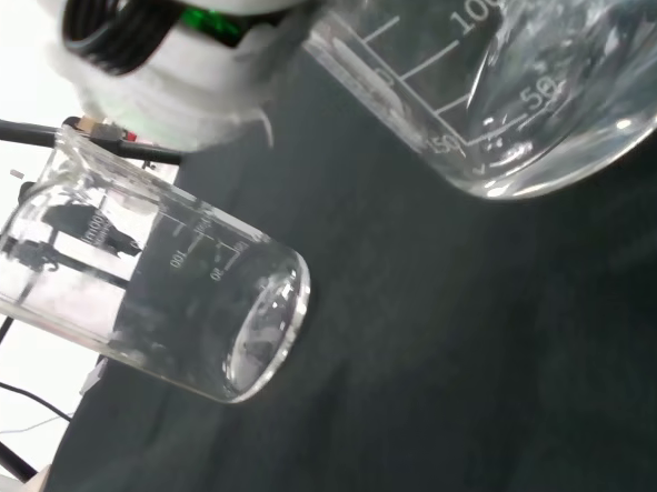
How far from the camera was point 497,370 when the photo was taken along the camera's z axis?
0.138 m

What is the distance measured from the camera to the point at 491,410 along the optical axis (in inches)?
5.29

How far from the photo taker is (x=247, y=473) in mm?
213

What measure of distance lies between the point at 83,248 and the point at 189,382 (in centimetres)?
6.0

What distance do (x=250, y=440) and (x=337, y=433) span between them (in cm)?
5.3

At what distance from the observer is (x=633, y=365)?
0.366ft

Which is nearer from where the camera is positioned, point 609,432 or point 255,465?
point 609,432

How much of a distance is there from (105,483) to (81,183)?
0.643ft

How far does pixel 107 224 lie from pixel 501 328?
0.433ft

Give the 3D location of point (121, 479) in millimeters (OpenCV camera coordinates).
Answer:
(-98, 111, 324)

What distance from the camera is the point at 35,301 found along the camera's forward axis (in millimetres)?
213

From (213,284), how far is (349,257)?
0.049 m

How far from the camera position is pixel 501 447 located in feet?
0.418

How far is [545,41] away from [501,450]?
0.243 feet

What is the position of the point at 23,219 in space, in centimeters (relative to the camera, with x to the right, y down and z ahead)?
(-9.2, -0.8, 20.7)

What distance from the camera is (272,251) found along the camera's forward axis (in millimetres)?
250

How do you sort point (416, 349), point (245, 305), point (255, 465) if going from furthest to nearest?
point (245, 305) > point (255, 465) > point (416, 349)

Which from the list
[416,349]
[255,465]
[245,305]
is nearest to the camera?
[416,349]

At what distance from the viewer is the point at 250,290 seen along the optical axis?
23.9 cm

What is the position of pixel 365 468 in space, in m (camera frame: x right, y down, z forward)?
(0.009, 0.053, 0.161)

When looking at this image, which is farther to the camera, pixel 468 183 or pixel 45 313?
pixel 45 313

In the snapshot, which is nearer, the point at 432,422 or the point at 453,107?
the point at 453,107

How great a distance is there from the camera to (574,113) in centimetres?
12.4
